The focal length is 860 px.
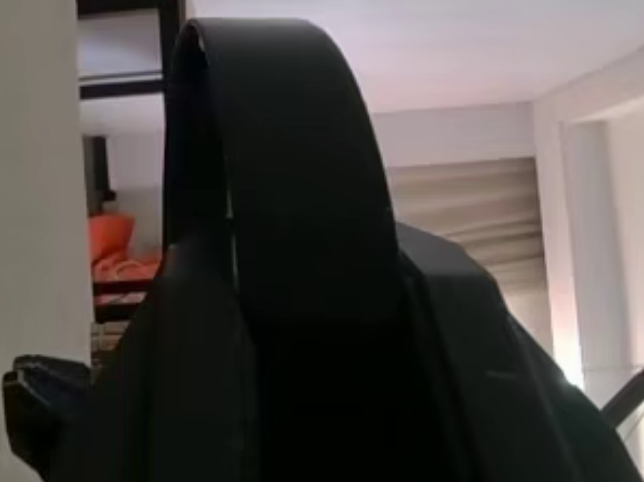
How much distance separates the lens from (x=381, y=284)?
0.078 m

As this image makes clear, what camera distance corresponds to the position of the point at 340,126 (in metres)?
0.088

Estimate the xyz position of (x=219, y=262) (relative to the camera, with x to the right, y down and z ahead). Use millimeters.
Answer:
(-10, 2, 79)

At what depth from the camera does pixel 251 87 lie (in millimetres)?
90

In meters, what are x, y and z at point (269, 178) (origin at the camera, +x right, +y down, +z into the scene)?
(-0.005, -0.006, 0.082)

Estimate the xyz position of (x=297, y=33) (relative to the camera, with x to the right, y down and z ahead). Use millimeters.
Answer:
(-3, -24, 98)

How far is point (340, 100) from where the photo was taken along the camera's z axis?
3.55 inches

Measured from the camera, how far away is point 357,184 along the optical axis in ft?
0.273

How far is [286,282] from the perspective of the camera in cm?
7.6

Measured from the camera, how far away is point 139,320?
0.239ft

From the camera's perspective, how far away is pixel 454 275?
78mm

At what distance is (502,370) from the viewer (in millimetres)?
69
